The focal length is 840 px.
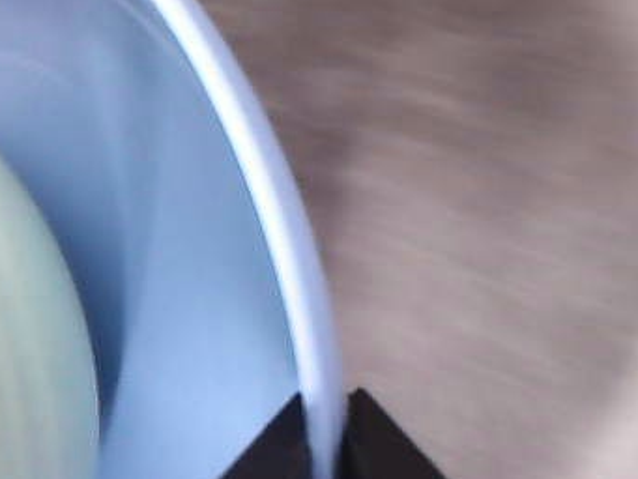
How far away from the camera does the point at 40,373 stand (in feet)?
0.467

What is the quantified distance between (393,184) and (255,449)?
0.082 metres

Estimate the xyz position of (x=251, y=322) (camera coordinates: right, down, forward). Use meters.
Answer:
(-0.013, 0.016, 0.162)

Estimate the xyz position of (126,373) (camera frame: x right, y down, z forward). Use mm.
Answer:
(-41, 29, 181)

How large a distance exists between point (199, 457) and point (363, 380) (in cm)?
3.8

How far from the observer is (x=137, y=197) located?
17.4 cm

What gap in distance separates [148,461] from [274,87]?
0.277 ft

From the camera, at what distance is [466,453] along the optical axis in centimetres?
17.2

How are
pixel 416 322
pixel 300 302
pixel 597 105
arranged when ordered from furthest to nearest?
pixel 416 322
pixel 597 105
pixel 300 302

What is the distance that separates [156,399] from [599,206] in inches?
3.81

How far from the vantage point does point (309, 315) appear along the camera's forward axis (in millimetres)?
123

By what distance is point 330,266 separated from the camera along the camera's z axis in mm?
182

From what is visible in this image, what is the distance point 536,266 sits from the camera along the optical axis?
160mm

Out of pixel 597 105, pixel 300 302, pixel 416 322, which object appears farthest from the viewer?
pixel 416 322

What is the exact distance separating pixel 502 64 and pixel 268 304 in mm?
63

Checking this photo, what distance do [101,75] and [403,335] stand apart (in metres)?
0.082

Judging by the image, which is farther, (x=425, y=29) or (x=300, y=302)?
(x=425, y=29)

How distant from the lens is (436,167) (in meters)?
0.167

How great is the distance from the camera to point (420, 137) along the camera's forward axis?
168 mm

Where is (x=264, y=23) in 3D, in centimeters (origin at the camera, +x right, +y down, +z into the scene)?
(-1.2, -4.7, 18.3)

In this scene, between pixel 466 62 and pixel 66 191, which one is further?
pixel 66 191

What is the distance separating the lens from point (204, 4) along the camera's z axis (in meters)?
0.190
